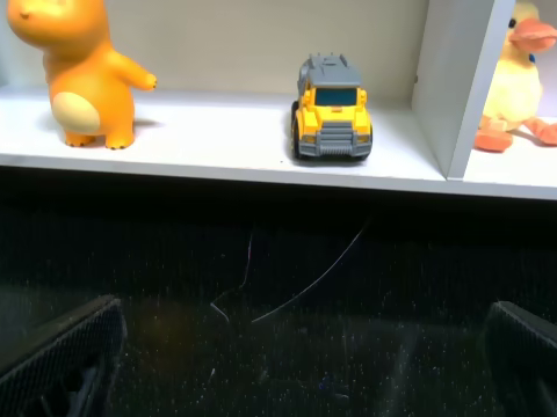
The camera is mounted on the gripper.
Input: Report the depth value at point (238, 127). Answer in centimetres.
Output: 37.3 centimetres
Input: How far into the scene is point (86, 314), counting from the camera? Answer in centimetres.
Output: 8.8 centimetres
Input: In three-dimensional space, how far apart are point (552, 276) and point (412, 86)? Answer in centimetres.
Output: 24.7 centimetres
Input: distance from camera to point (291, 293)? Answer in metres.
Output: 0.317 metres
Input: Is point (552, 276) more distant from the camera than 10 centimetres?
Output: Yes
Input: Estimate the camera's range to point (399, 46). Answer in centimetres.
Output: 41.8 centimetres
